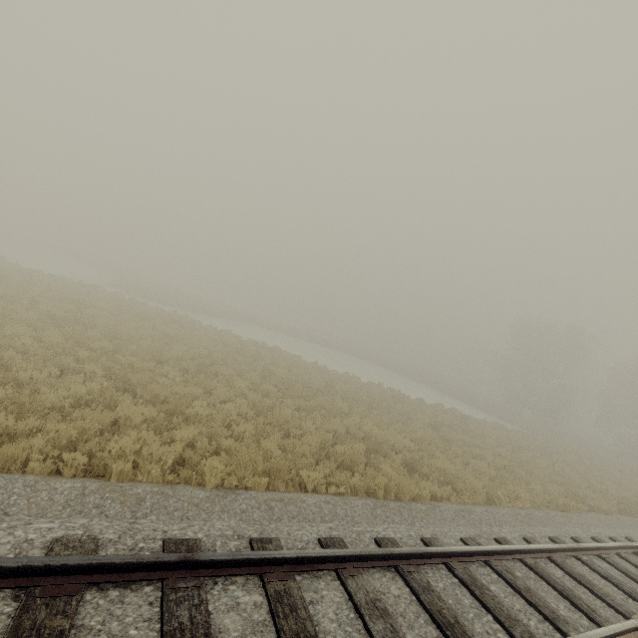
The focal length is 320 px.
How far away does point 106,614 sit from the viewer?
9.29 ft

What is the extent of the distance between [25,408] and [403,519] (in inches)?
292

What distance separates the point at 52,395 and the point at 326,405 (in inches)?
361

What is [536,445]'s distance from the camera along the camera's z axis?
77.8ft

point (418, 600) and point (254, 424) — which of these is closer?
point (418, 600)

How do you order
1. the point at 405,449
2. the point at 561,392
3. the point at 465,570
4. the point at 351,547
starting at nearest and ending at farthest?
the point at 351,547, the point at 465,570, the point at 405,449, the point at 561,392

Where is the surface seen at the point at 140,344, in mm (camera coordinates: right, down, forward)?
(-7634, 1084, 13609)

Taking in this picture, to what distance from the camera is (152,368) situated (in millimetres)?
10500

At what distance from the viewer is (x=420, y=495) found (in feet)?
25.7

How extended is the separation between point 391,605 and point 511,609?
7.14ft

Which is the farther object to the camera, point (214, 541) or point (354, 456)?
point (354, 456)

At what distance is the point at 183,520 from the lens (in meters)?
4.38

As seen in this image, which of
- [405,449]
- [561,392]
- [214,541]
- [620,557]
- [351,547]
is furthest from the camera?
[561,392]

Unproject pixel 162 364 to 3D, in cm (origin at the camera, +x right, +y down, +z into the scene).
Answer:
(-603, 175, 1233)

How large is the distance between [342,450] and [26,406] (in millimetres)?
7121

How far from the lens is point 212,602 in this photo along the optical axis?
10.7 ft

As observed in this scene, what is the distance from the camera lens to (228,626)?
3096 mm

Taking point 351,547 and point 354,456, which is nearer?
point 351,547

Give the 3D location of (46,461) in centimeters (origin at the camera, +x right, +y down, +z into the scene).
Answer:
(-452, 236, 529)
